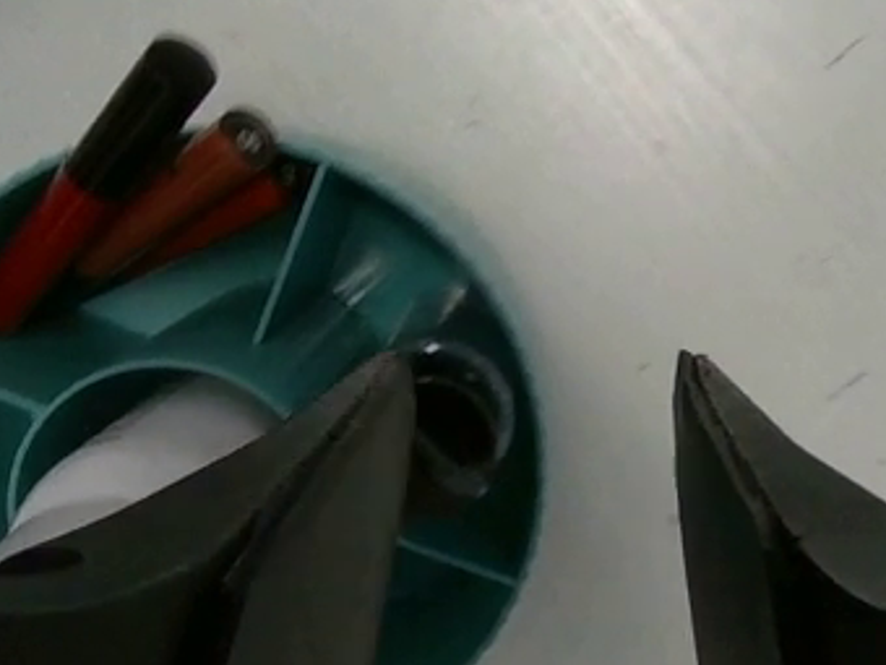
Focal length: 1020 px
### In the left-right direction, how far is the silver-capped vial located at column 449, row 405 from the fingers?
0.020m to the left

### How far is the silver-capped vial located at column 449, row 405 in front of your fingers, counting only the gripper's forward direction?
0.022m

